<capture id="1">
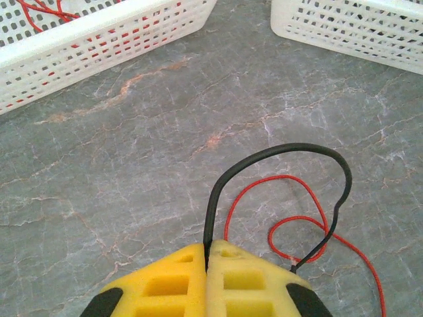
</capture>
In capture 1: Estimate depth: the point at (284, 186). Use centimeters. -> 27.1
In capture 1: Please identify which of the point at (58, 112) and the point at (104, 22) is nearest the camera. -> point at (104, 22)
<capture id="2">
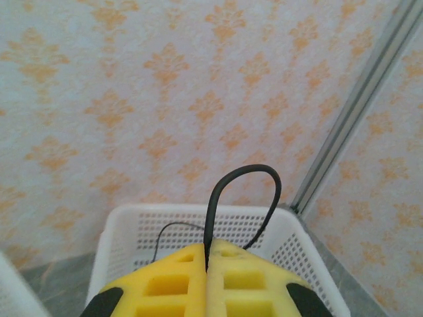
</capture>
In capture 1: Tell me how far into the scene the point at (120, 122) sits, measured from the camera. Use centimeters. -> 27.5
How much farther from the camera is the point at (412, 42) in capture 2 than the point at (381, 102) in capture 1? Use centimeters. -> 15.5
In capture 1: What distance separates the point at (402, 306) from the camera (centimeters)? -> 24.9
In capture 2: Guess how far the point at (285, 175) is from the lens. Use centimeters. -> 62.8
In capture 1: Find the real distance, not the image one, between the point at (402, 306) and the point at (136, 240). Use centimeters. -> 26.3
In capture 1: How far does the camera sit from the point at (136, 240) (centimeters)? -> 24.6
